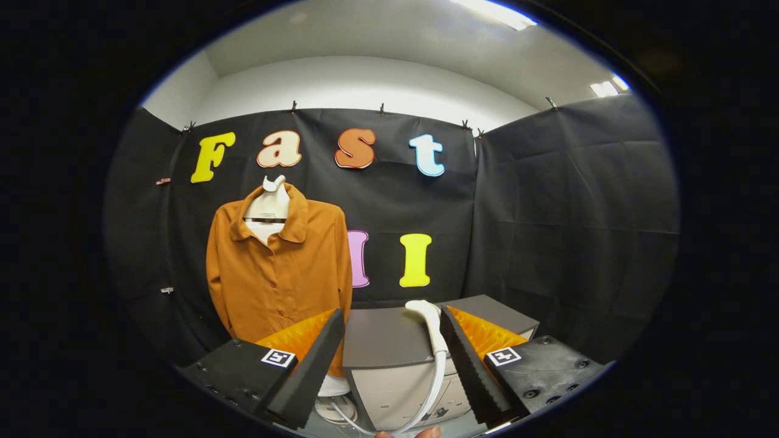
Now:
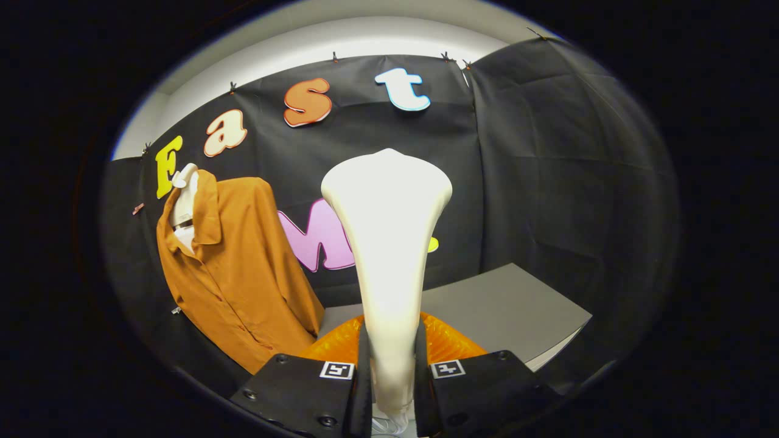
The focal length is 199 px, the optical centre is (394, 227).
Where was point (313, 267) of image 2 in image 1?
hidden
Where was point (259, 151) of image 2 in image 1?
[309, 178]
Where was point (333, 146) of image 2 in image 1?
[367, 192]
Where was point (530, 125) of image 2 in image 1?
[515, 198]
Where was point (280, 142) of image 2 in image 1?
[328, 176]
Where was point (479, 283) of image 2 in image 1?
[461, 303]
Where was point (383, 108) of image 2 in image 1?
[410, 169]
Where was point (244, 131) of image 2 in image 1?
[299, 156]
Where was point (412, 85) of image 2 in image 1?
[435, 152]
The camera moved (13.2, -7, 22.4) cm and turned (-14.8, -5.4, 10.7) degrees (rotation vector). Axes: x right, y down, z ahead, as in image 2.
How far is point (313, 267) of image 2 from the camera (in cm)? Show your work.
In image 1: hidden, so can't triangulate
Depth by eye: about 78.3 cm
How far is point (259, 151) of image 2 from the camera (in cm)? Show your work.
In image 1: (309, 178)
Lens distortion: too large to triangulate
Depth by eye: about 59.8 cm
